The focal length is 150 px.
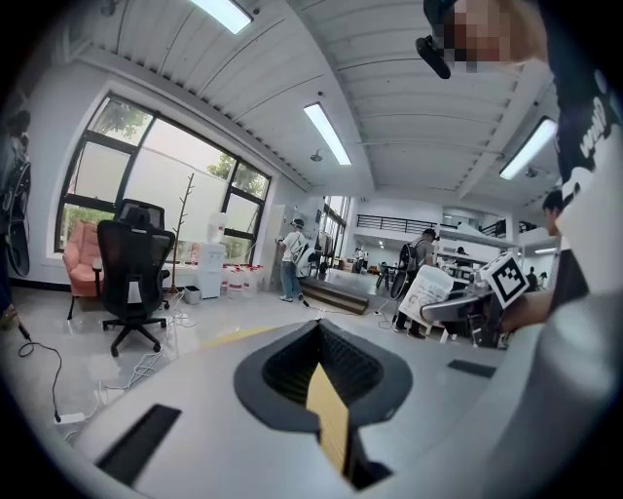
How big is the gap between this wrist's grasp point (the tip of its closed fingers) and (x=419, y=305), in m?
0.218

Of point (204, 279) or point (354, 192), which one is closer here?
point (204, 279)

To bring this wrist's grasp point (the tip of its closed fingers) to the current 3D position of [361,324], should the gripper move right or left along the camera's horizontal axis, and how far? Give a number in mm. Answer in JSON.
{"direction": "right", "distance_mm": 777}

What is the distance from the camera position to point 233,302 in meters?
2.046

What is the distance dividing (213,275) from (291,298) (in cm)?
144.1

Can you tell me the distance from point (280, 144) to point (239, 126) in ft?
2.748

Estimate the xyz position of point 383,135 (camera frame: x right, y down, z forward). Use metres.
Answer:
(1.032, -1.687, 1.778)

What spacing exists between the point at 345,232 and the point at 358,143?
3.652 metres

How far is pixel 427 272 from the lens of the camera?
0.230 meters

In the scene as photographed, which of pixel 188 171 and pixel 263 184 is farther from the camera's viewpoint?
pixel 263 184

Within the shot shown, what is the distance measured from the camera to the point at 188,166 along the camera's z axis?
5.878ft

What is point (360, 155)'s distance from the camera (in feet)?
7.155

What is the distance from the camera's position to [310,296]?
3152 millimetres

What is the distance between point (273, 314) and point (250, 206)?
92.09 inches

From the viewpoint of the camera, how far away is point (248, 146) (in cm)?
230.9

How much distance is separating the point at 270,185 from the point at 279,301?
262.0 centimetres

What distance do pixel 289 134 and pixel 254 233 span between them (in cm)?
218.7

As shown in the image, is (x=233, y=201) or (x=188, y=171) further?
(x=233, y=201)

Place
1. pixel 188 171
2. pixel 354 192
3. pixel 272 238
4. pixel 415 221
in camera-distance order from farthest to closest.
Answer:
pixel 415 221 → pixel 354 192 → pixel 272 238 → pixel 188 171

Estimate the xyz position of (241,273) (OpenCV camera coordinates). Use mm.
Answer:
(-1208, 428, 2278)

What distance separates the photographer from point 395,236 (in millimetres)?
4803

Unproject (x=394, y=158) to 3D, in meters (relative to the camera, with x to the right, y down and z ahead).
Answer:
(1.429, -1.595, 2.190)

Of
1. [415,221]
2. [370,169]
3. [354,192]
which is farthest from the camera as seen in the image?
[415,221]

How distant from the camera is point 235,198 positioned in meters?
2.712

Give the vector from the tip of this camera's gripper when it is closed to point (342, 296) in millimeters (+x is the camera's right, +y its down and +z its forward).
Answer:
(601, 1028, 2999)

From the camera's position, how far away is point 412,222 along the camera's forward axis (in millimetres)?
4810

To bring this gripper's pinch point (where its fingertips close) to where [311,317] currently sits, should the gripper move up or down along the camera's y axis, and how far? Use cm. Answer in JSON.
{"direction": "down", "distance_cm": 105.1}
